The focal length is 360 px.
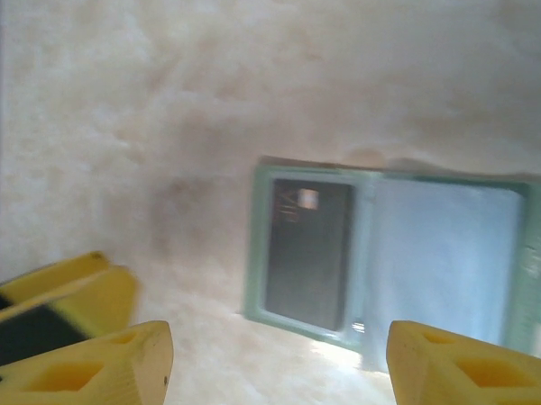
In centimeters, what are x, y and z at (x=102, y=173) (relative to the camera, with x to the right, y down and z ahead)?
(-16.5, -2.9, 35.0)

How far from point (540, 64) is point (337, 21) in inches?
4.23

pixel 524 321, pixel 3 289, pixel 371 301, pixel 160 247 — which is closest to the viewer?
pixel 524 321

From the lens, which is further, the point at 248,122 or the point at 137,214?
the point at 137,214

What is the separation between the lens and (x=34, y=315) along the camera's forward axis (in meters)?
0.126

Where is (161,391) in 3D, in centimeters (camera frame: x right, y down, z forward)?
(-2.7, 4.7, 8.9)

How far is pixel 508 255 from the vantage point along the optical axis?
0.160m

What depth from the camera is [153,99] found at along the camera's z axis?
0.998 ft

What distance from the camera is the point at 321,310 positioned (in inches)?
8.17

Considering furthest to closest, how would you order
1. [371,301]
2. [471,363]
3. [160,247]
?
[160,247] > [371,301] > [471,363]

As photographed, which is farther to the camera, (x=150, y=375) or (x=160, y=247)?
(x=160, y=247)

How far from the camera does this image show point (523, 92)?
158 millimetres

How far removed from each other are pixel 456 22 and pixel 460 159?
68 mm

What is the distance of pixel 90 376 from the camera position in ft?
0.238

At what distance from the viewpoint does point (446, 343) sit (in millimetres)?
75

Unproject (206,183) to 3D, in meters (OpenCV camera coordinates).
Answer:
(-0.048, -0.015, 0.270)

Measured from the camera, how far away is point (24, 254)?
451 mm

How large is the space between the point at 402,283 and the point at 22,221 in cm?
46.8

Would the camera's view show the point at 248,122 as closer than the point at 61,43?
Yes

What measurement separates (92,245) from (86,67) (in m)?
0.182

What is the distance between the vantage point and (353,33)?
0.665ft

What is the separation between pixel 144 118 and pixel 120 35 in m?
0.089

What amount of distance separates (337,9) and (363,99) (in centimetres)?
5.8
